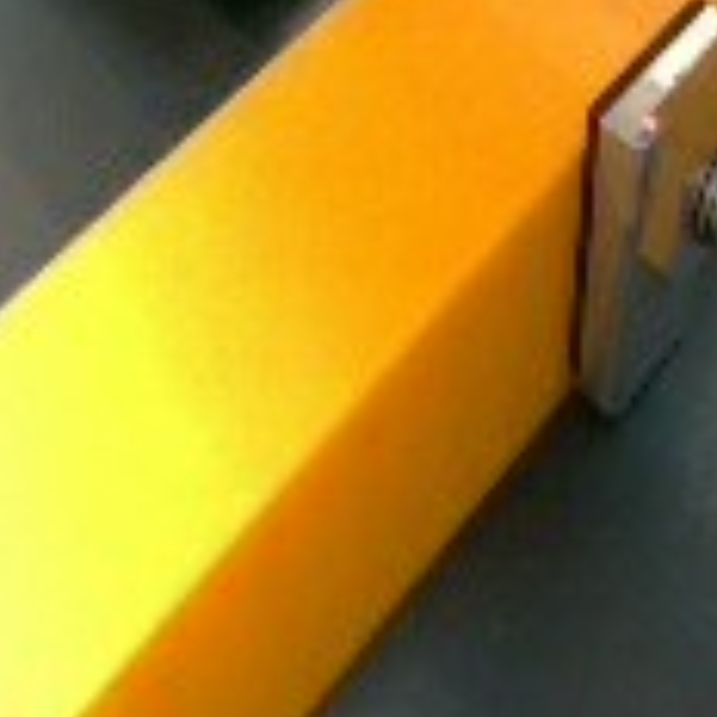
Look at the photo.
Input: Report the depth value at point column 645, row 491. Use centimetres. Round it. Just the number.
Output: 13
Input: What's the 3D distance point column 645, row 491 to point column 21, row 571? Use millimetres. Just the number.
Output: 82
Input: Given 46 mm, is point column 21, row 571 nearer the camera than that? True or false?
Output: false
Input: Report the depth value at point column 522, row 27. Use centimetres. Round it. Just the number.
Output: 12
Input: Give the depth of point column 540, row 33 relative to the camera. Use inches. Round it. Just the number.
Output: 5
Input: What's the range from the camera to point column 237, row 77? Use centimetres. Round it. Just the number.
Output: 18
